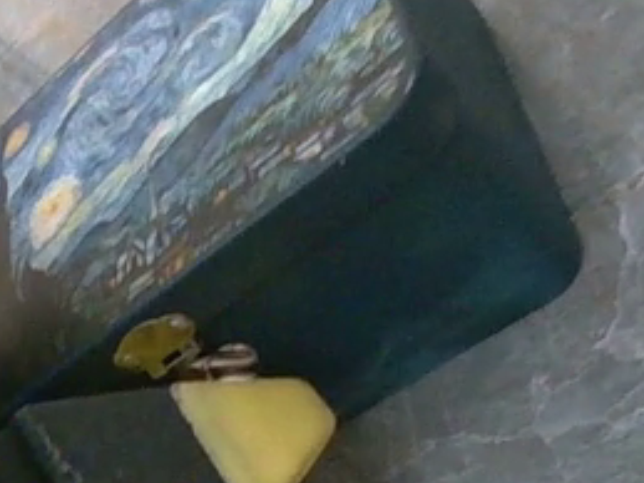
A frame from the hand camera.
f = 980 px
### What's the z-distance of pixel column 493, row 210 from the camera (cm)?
21.4 cm.

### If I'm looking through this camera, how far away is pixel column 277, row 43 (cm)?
23.2 cm.

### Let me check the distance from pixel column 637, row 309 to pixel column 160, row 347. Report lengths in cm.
10.9 cm.

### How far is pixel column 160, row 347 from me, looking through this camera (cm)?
22.2 cm.

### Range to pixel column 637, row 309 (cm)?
22.2 cm.

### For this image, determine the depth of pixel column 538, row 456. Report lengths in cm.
21.8 cm.

